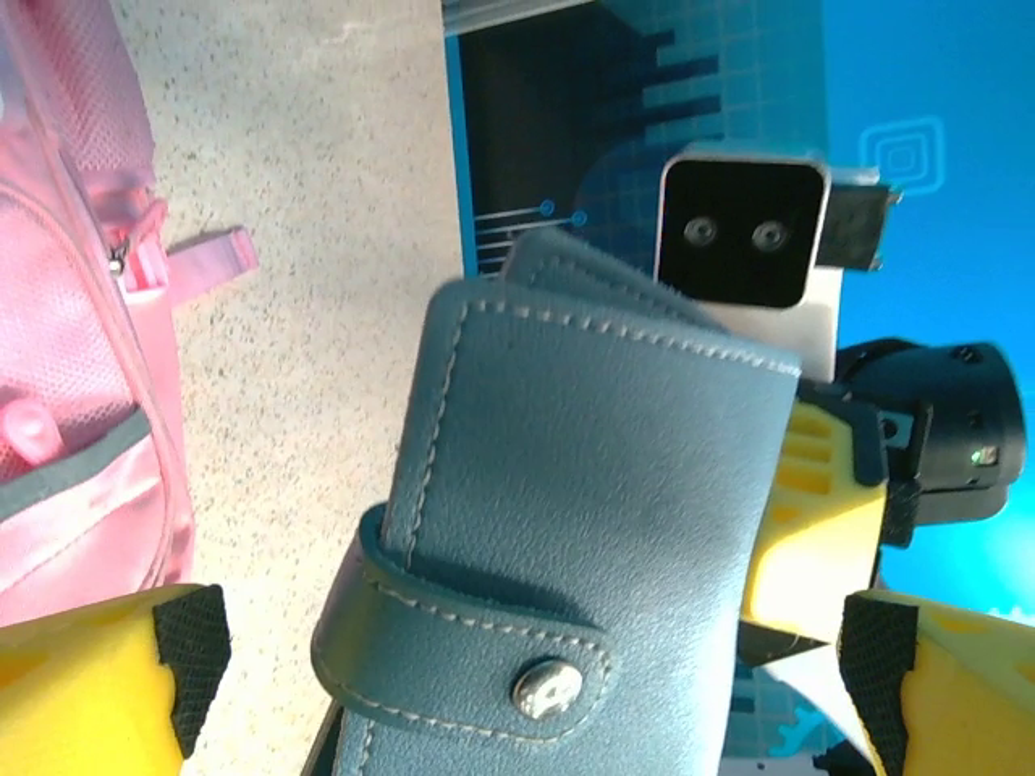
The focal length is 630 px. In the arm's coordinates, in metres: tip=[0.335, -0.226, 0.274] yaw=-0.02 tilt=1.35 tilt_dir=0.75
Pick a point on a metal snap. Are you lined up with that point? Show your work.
Metal snap: at (547, 692)
Going straight down, the gripper lands: left of the picture
Error right in the picture ≈ -0.017 m (measured parallel to the ground, though from here the point appears right of the landing spot)
Error up in the picture ≈ -0.006 m
Picture right, in the arm's axes = (cos(yaw), sin(yaw)) = (cos(-0.02), sin(-0.02)) = (1.000, -0.020)
Picture up, in the arm's axes = (-sin(yaw), cos(yaw)) = (0.020, 1.000)
Move = error right × picture right + error up × picture up = -0.017 × (1.000, -0.020) + (-0.006) × (0.020, 1.000) = (-0.017, -0.006) m
New position = tip + move = (0.335, -0.226) + (-0.017, -0.006) = (0.318, -0.232) m
Length of the move = √((-0.017)² + (-0.006)²) = 0.018 m
Lined up (within 0.02 m)? 0.018 < 0.02, so yes
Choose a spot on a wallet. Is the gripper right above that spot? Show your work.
Wallet: at (566, 535)
Going straight down, the gripper lands: left of the picture
Error right in the picture ≈ -0.021 m (measured parallel to the ground, though from here the point appears right of the landing spot)
Error up in the picture ≈ 0.012 m
Picture right, in the arm's axes = (cos(yaw), sin(yaw)) = (cos(-0.02), sin(-0.02)) = (1.000, -0.020)
Picture up, in the arm's axes = (-sin(yaw), cos(yaw)) = (0.020, 1.000)
Move = error right × picture right + error up × picture up = -0.021 × (1.000, -0.020) + 0.012 × (0.020, 1.000) = (-0.021, 0.012) m
New position = tip + move = (0.335, -0.226) + (-0.021, 0.012) = (0.314, -0.214) m
Length of the move = √((-0.021)² + 0.012²) = 0.024 m
Lined up (within 0.02 m)? 0.024 ≥ 0.02, so no
